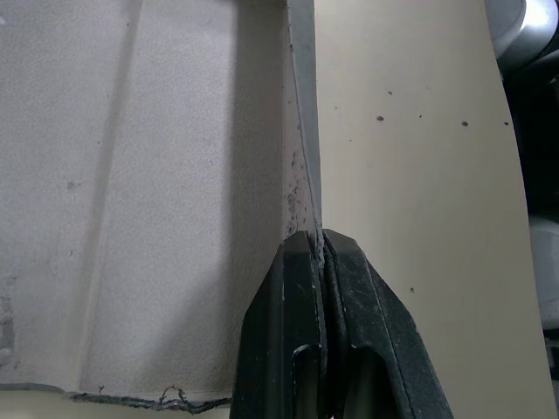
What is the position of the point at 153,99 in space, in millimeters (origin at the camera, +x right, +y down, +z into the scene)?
(-47, -41, 126)

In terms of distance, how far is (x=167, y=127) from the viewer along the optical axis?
0.123 meters

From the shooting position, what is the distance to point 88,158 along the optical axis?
0.116m

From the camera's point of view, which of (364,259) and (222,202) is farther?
(222,202)

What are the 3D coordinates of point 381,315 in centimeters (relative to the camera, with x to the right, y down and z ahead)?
(1.8, 1.9, 6.3)

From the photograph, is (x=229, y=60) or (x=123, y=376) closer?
(x=123, y=376)

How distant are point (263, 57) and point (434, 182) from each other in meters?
0.084

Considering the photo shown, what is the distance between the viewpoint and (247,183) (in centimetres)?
11.9

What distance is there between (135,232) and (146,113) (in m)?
0.045

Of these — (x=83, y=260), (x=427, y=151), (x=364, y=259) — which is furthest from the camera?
(x=427, y=151)

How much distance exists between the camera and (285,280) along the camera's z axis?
0.069 meters

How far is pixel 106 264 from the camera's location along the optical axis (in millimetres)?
104

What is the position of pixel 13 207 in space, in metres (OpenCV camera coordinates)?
(-0.085, -0.001, 0.108)

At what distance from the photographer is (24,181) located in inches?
4.37

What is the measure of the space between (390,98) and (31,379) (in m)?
0.157

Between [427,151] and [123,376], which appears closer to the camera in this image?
[123,376]

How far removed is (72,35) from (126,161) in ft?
0.189

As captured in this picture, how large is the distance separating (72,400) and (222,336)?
4.2cm

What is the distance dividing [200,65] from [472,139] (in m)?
0.116

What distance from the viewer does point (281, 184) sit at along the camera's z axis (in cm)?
12.1

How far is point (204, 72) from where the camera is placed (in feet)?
0.432

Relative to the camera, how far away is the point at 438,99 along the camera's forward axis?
14.8cm

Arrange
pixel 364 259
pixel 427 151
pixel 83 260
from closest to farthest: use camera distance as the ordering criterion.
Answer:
pixel 364 259, pixel 83 260, pixel 427 151
